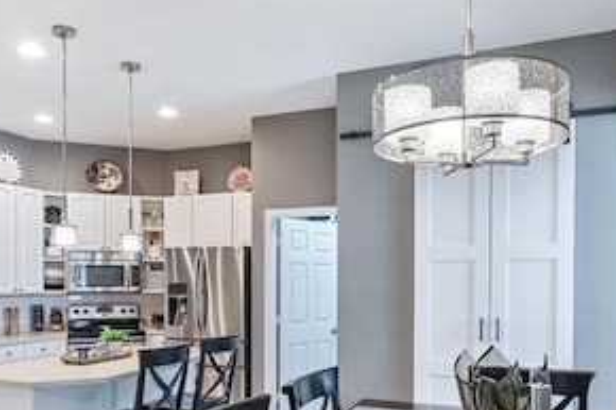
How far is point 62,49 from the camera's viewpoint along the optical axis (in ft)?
12.9

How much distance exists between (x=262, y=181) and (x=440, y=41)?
2.07 metres

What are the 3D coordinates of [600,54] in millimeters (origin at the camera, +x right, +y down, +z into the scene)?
(1758, -886, 3767)

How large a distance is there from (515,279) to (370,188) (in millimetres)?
1179

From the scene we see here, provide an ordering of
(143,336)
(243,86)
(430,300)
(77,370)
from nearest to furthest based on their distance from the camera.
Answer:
1. (77,370)
2. (430,300)
3. (243,86)
4. (143,336)

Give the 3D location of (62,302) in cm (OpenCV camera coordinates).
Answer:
(-258, 104, 623)

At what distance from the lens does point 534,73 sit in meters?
1.80

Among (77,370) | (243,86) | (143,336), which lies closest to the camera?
(77,370)

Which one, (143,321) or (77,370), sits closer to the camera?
(77,370)

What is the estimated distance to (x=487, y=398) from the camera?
5.47ft

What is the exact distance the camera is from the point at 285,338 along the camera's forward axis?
17.3ft

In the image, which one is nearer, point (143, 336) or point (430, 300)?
point (430, 300)

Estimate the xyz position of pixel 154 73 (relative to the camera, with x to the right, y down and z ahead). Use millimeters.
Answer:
(-1086, -903, 4378)

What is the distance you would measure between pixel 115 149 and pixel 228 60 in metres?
2.95

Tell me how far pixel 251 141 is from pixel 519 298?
3018mm

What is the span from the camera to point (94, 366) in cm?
338

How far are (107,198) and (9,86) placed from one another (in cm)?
182

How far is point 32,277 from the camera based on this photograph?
5.80 metres

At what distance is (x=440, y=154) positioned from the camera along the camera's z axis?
2.17 meters

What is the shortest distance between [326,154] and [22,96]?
96.4 inches

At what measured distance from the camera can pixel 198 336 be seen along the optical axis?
5.42 meters

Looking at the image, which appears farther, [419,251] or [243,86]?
[243,86]

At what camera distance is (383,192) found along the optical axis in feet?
13.9
